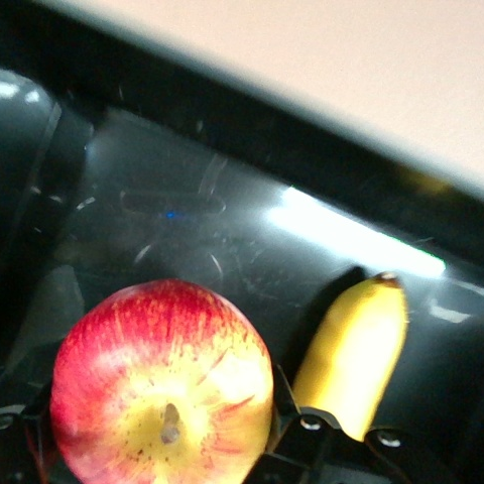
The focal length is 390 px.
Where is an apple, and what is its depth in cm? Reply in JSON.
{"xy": [162, 387], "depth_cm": 11.1}
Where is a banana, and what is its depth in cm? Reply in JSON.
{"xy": [346, 370], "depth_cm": 19.7}
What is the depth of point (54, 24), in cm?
12.8
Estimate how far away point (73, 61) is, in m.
0.158
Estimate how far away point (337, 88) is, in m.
0.214
